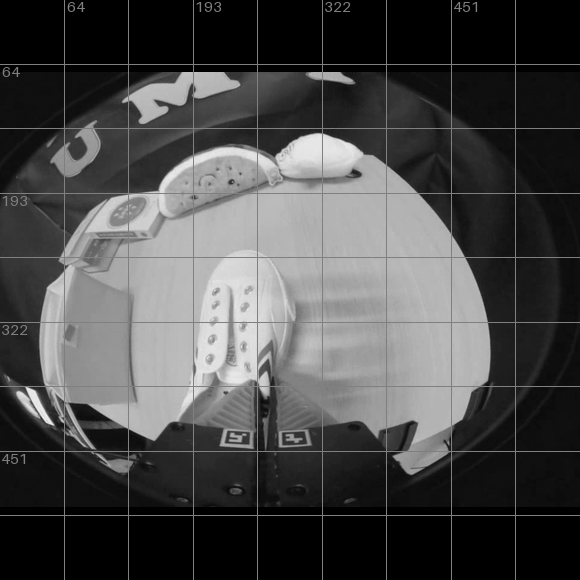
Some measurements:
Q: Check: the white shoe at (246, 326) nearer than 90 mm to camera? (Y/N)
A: N
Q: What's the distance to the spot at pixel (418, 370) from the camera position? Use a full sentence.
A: From the lens, the spot at pixel (418, 370) is about 195 mm away.
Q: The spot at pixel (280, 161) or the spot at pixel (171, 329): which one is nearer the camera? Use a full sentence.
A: In the depth comparison of the spot at pixel (280, 161) and the spot at pixel (171, 329), the closer one is the spot at pixel (171, 329).
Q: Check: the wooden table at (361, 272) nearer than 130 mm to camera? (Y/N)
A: N
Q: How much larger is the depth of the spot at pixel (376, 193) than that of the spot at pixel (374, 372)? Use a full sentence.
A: With the spot at pixel (374, 372) set to zero depth, the spot at pixel (376, 193) sits at 132 mm.
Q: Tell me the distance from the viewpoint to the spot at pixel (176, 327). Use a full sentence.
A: The range from the camera to the spot at pixel (176, 327) is 276 mm.
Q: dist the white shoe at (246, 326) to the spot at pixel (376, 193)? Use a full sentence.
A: A string stretched from the white shoe at (246, 326) to the spot at pixel (376, 193) would measure 400 mm.
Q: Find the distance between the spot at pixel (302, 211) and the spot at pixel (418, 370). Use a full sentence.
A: The spot at pixel (302, 211) and the spot at pixel (418, 370) sit about 351 mm from each other.
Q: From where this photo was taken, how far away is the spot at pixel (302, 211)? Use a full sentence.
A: The spot at pixel (302, 211) lies at roughly 334 mm from the camera.
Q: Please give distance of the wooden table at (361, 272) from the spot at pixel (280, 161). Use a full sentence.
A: Taking depth into account, the wooden table at (361, 272) and the spot at pixel (280, 161) are 323 mm apart.
